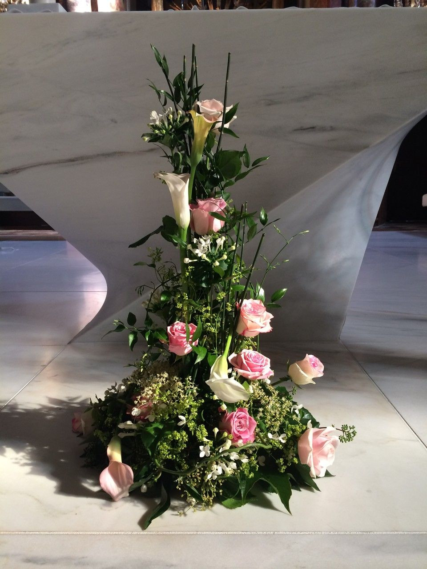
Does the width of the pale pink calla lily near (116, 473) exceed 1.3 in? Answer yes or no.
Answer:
Yes
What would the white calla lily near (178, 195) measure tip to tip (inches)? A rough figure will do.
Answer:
That's around 4 in.
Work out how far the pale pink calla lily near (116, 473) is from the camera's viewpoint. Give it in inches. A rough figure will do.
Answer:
Around 59 in.
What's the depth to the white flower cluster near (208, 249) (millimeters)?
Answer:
I'd say 1460 mm.
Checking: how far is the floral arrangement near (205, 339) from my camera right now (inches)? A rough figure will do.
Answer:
It's roughly 61 in from the lens.
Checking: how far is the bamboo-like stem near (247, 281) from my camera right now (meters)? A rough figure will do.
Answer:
That's 1.47 m.
